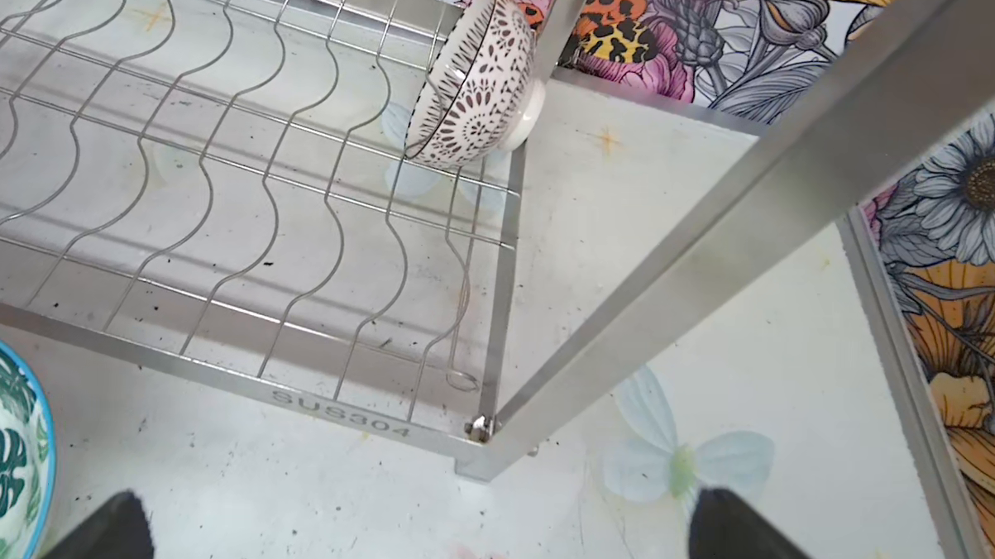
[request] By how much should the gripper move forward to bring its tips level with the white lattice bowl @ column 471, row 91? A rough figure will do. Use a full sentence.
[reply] The approach-axis offset between the TCP and the white lattice bowl @ column 471, row 91 is 0.23 meters.
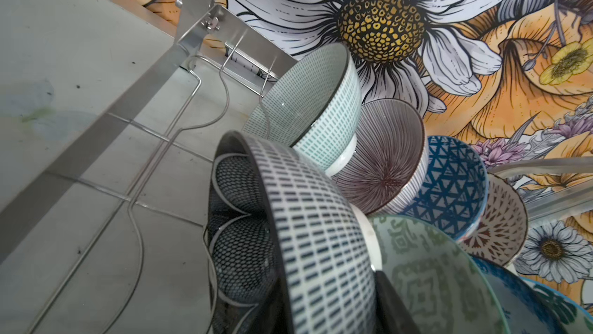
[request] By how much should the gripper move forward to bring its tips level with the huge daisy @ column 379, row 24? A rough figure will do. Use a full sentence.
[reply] The approach-axis offset between the TCP and the huge daisy @ column 379, row 24 is 0.25 meters.
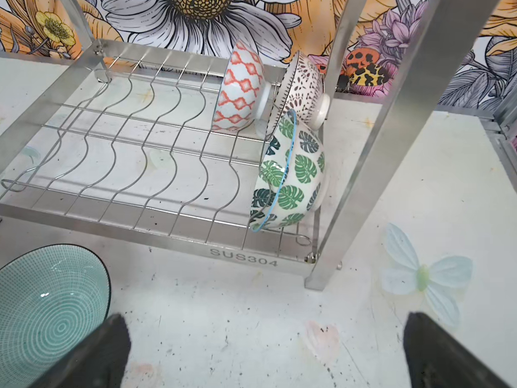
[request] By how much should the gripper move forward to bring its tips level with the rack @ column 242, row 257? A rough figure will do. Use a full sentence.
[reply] The approach-axis offset between the TCP and the rack @ column 242, row 257 is 0.15 meters.
